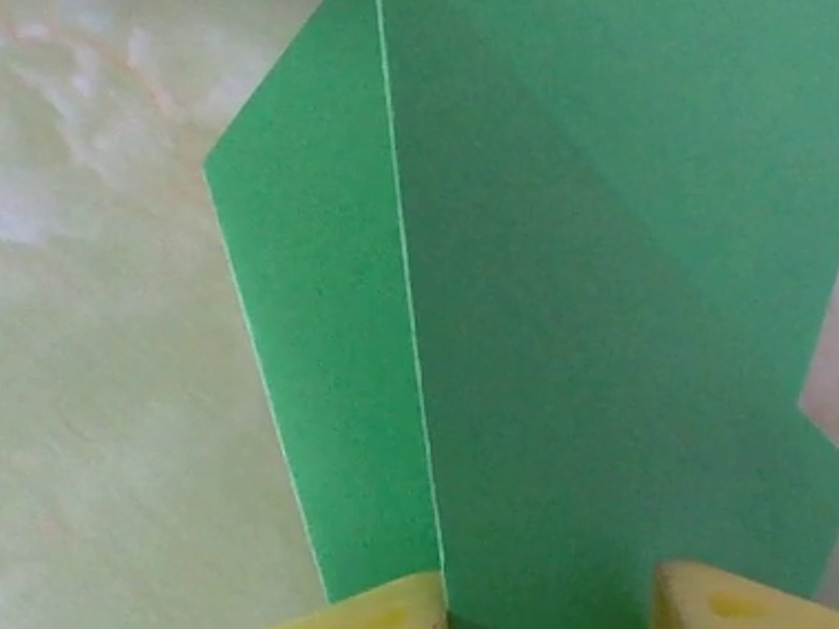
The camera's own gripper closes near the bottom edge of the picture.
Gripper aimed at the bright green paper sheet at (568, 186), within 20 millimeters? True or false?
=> false
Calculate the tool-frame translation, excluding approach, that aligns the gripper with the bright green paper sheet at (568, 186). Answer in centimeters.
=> The in-plane displacement from the gripper axis to the bright green paper sheet at (568, 186) amounts to 0.1 centimeters to the right and 4.1 centimeters up.
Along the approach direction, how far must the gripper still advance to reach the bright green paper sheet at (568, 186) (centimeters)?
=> The bright green paper sheet at (568, 186) is 2.1 centimeters ahead.
